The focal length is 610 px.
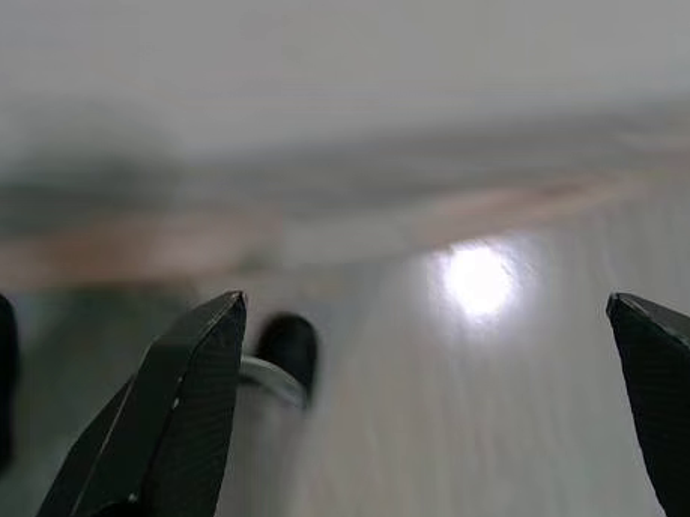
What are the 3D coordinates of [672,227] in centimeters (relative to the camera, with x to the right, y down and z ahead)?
(39.8, -3.7, 71.5)

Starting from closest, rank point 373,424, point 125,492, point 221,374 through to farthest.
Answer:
point 125,492 < point 221,374 < point 373,424

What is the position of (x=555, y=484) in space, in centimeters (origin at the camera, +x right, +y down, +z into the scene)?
(24.5, 26.3, 70.6)

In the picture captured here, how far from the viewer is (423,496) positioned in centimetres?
69.3

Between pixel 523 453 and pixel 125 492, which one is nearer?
pixel 125 492

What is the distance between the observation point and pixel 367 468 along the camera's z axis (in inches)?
26.77

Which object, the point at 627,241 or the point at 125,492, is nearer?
the point at 125,492

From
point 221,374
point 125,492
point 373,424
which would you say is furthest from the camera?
point 373,424

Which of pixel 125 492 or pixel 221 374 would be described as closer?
pixel 125 492

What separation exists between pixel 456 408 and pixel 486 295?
13.3 cm

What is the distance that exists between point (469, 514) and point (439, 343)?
0.203 meters

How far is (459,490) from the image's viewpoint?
27.48 inches

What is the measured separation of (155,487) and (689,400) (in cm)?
7.0

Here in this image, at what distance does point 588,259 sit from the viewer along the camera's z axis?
702 millimetres

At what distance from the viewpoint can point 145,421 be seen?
7.7 cm

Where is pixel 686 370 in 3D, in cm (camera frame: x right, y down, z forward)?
(4.8, 1.6, 8.3)

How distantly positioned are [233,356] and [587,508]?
0.717m

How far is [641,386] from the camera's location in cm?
10.1

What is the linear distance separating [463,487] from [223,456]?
0.671 metres

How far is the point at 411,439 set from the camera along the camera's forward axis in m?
0.690

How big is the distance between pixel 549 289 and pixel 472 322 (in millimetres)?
101

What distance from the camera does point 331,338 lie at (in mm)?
660

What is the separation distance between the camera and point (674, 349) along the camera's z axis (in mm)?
87
